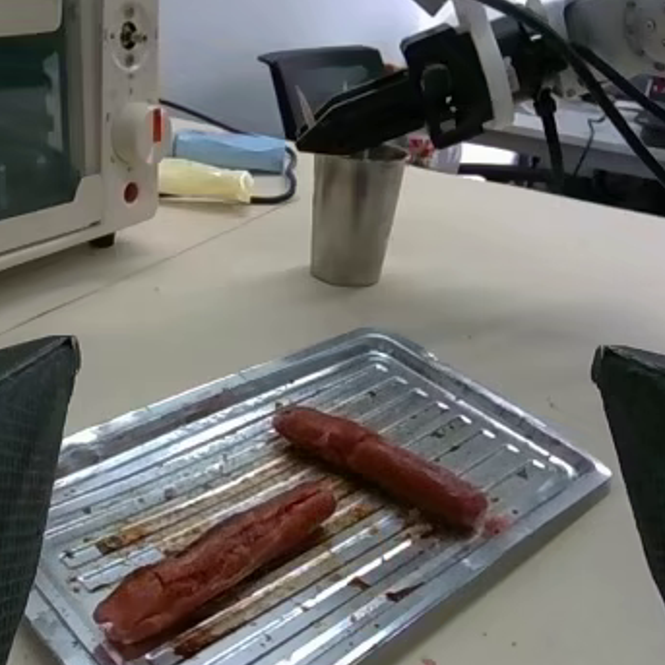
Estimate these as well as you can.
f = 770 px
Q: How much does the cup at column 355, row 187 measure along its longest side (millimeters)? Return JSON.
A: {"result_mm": 86}
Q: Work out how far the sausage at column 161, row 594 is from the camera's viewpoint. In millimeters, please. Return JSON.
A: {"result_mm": 221}
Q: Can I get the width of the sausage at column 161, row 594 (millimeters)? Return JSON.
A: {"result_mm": 18}
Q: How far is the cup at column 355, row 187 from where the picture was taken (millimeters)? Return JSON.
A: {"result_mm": 475}
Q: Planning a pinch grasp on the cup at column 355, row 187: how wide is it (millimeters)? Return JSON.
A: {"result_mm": 51}
